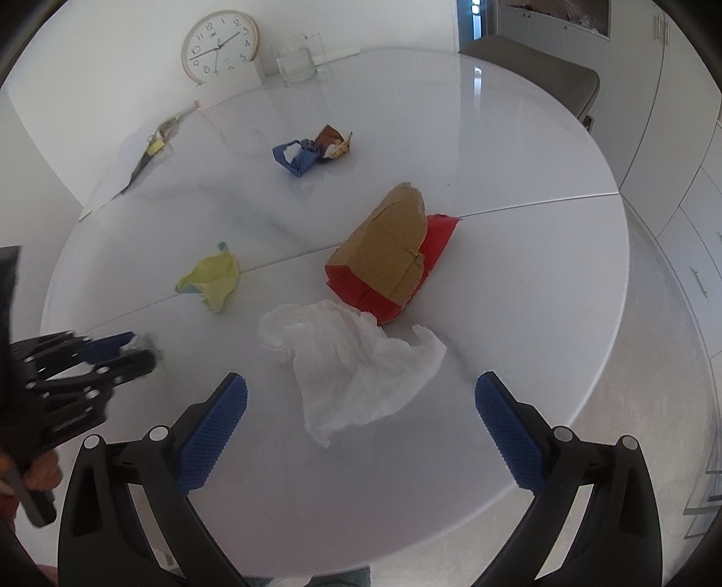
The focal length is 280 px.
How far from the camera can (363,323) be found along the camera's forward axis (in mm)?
160

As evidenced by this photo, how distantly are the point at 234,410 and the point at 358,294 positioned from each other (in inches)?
3.64

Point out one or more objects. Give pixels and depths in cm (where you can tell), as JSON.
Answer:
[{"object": "glass jar", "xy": [296, 61]}, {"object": "crumpled white tissue", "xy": [357, 361], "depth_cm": 16.8}, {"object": "grey chair", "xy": [533, 77]}, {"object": "clock", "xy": [220, 45]}]

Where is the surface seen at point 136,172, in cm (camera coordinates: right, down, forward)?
(-53.0, -29.6, 44.9)

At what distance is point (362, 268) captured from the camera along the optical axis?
15.0 centimetres

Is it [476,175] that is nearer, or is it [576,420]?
[576,420]

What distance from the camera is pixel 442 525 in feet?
0.372

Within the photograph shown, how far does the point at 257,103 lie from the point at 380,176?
1.479 feet

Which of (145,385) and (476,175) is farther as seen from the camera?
(476,175)

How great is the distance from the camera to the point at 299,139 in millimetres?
326

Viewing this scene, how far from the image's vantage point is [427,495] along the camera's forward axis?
12.5 cm

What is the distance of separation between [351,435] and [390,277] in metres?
0.095

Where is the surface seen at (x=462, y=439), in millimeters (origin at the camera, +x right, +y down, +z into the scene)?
(59, 81, 137)

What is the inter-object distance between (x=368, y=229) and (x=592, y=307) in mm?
176

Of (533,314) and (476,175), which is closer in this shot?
(533,314)

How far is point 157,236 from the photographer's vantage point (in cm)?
28.8

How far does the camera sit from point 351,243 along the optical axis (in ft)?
0.519

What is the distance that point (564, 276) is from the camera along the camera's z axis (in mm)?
171
